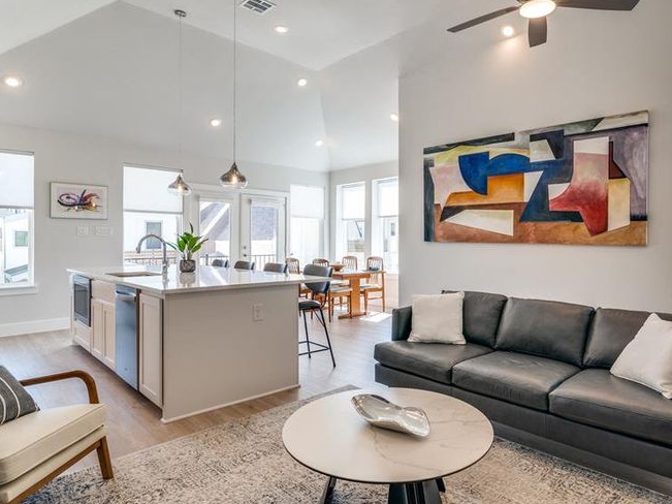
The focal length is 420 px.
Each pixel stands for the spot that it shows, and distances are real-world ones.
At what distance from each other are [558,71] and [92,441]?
14.1 feet

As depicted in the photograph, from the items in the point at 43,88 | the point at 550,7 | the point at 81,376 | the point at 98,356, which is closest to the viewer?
the point at 550,7

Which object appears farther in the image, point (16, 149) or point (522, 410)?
point (16, 149)

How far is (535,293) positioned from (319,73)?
14.7ft

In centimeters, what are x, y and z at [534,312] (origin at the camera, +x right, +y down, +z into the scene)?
(154, 47, 308)

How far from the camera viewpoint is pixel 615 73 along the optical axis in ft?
10.3

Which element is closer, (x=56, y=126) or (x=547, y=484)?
(x=547, y=484)

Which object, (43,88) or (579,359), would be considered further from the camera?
(43,88)

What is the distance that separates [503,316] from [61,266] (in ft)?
20.2

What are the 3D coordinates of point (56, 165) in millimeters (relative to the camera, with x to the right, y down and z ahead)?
(-3901, -1227, 6434)

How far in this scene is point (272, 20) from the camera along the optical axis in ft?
15.2

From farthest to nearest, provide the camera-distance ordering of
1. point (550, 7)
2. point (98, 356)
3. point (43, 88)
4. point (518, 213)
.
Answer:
point (43, 88) → point (98, 356) → point (518, 213) → point (550, 7)

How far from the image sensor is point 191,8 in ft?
15.4

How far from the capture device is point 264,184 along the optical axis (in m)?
8.54

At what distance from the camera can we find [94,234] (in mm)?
6743

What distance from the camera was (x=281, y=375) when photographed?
3.75m

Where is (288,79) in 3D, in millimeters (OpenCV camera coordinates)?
(-674, -2605, 6393)

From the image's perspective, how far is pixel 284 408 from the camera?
3.37 metres

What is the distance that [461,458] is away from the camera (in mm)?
1585

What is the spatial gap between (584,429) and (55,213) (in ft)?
22.7

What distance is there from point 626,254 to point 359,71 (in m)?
4.03

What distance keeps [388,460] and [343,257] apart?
7427 millimetres

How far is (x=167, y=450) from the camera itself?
279cm
